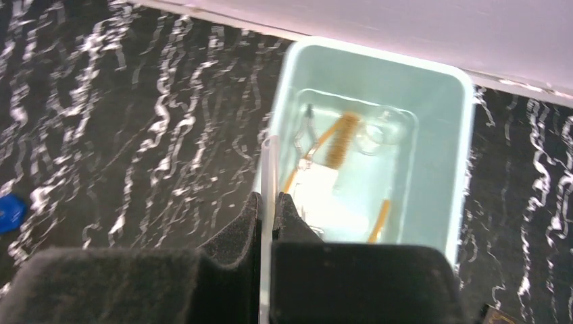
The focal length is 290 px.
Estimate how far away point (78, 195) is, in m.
0.435
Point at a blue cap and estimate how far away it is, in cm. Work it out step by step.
Location: (13, 207)
Endpoints: (12, 194), (12, 229)
Apparent span = 229 − 194 = 35 px
True span ≈ 5.1 cm
Distance = focal length × true span / apparent span = 290 × 5.1 / 35 = 42.3 cm
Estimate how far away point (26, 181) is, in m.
0.436
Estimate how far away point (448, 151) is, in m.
0.334
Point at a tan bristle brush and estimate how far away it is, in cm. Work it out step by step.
Location: (340, 142)
Endpoints: (331, 168), (352, 113)
Apparent span = √((352 − 331)² + (168 − 113)²) = 59 px
True span ≈ 9.2 cm
Distance = focal length × true span / apparent span = 290 × 9.2 / 59 = 45.2 cm
